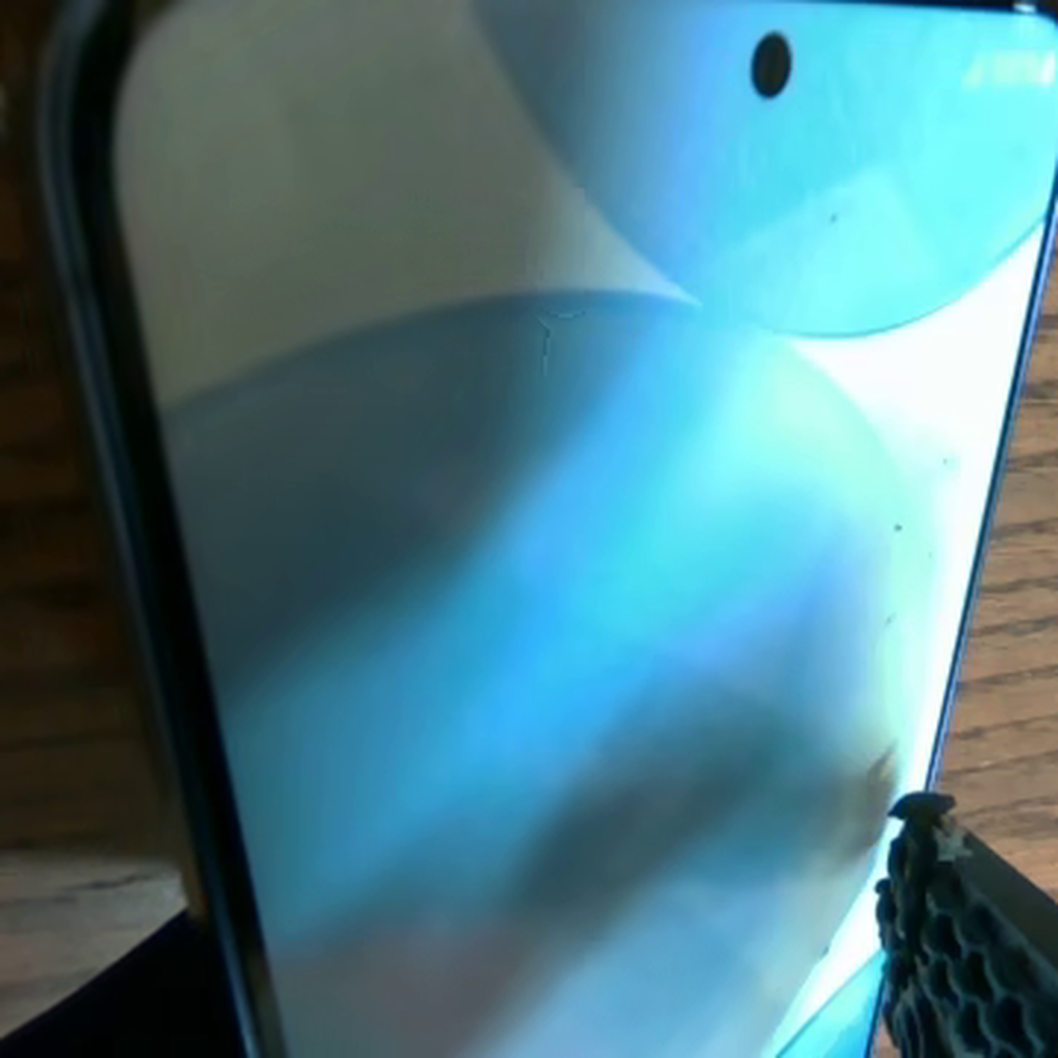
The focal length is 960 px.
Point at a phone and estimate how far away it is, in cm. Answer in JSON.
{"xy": [548, 274], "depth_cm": 6.4}
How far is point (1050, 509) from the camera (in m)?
0.103
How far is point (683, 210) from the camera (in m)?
0.065
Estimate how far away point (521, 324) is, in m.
0.065
